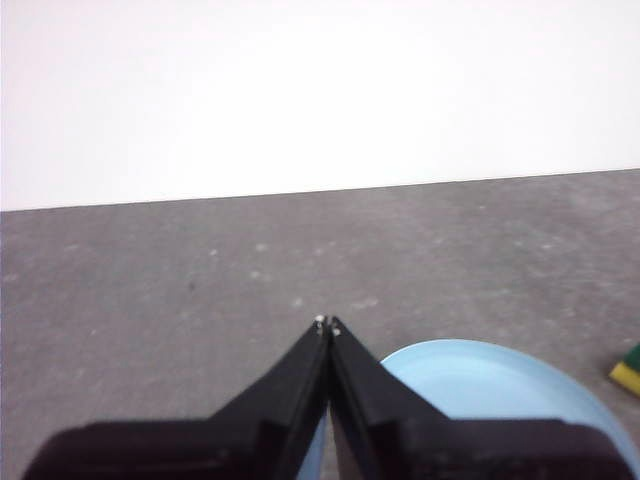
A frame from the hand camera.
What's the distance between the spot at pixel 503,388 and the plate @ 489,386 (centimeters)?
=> 1.2cm
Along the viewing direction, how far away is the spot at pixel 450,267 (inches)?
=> 24.1in
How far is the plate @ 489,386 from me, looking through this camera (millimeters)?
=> 412mm
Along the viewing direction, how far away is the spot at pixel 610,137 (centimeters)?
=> 96.2cm
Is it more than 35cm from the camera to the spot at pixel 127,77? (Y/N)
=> Y
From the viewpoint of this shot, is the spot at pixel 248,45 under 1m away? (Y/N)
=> Y
